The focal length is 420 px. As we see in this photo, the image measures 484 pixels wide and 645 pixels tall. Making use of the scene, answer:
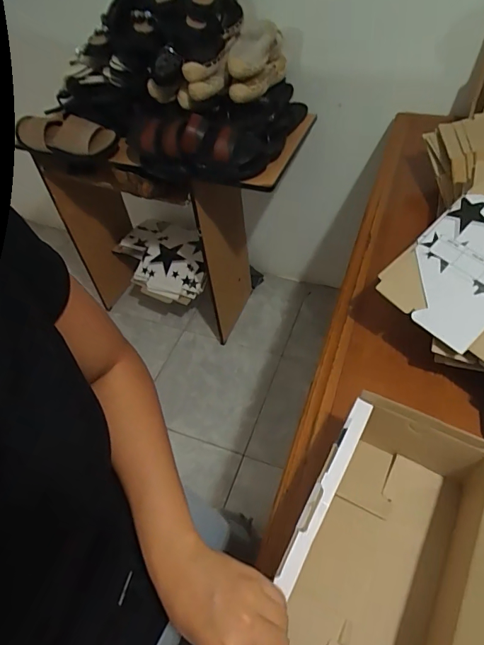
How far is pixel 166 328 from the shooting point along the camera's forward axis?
165.6cm

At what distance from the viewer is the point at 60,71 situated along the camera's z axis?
44.01 inches

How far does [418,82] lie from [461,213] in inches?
24.92

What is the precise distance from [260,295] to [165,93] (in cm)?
90.9

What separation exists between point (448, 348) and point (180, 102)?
824 millimetres

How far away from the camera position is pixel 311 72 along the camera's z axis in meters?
1.171

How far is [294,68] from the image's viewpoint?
3.885ft

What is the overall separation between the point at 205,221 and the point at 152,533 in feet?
3.163

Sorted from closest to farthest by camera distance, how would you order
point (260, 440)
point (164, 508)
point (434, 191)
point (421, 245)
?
1. point (164, 508)
2. point (421, 245)
3. point (434, 191)
4. point (260, 440)

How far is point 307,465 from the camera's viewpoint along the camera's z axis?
1.791ft

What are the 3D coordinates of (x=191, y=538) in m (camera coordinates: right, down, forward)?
(-0.042, 0.178, 0.349)

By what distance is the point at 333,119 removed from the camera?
1.283 meters

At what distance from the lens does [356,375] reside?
2.096 feet

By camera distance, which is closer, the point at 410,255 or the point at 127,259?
the point at 410,255

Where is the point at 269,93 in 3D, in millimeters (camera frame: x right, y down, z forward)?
(69, -569, 1051)

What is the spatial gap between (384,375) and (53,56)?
1162mm

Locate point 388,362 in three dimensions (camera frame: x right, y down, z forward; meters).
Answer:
(0.222, 0.061, 0.643)

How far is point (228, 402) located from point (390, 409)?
3.395 feet

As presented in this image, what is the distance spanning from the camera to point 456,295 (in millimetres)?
566

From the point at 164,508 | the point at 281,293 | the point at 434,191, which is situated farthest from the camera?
the point at 281,293

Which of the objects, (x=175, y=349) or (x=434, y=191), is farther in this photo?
(x=175, y=349)

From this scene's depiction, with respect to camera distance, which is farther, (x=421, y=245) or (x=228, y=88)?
(x=228, y=88)

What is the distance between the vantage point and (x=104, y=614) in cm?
34.8
